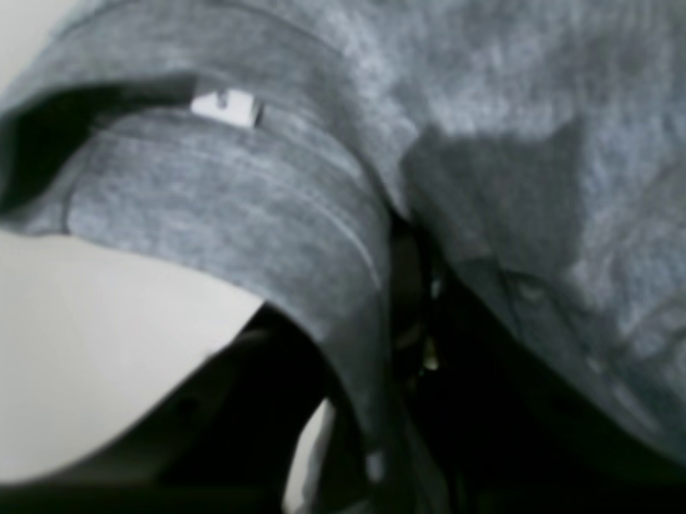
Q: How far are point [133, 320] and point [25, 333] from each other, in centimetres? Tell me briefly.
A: Looks like 4.5 centimeters.
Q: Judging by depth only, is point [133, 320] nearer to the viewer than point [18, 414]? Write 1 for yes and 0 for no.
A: 1
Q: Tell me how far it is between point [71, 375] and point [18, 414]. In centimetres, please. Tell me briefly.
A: Approximately 3.7 centimeters.
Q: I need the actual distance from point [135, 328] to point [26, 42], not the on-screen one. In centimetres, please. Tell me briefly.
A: ~9.4 centimeters
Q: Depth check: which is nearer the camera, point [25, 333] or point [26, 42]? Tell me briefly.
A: The closer one is point [26, 42].
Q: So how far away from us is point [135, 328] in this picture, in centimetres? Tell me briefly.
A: It's 14.9 centimeters away.
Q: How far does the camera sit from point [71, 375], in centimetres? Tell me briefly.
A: 16.2 centimeters or so.
